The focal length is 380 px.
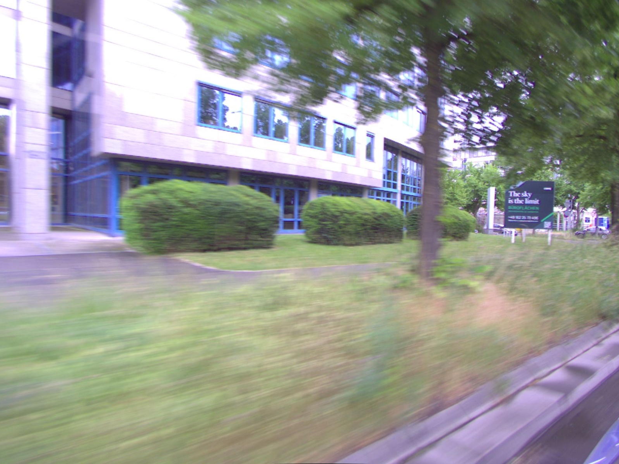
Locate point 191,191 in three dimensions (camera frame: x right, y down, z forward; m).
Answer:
(-3.53, -1.15, 11.67)

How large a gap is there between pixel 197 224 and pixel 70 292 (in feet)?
24.9

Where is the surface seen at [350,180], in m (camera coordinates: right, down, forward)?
(2.61, -3.15, 24.24)

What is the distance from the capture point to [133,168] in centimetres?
1722

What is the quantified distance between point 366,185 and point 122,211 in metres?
18.5

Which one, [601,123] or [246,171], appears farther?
[246,171]

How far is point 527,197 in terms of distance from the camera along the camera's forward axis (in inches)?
943

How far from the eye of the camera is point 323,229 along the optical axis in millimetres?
15685

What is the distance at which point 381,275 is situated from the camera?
15.8 feet

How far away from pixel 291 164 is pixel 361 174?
630cm

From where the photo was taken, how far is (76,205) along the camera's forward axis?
24.5m

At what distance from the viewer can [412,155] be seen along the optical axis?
113 feet

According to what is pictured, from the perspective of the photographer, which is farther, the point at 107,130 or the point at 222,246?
the point at 107,130

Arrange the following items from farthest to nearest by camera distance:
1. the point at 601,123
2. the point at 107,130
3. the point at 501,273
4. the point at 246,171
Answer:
the point at 246,171 > the point at 107,130 > the point at 601,123 > the point at 501,273

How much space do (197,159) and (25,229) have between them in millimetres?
6706

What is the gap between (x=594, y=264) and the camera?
661cm

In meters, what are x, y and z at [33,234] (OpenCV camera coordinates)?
(-9.52, 0.06, 13.61)

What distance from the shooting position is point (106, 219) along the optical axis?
16687 mm

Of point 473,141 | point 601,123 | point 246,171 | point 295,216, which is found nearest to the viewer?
point 473,141

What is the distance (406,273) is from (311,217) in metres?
11.3

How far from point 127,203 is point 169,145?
568 centimetres

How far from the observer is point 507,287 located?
548 centimetres

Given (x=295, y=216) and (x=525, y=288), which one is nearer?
(x=525, y=288)
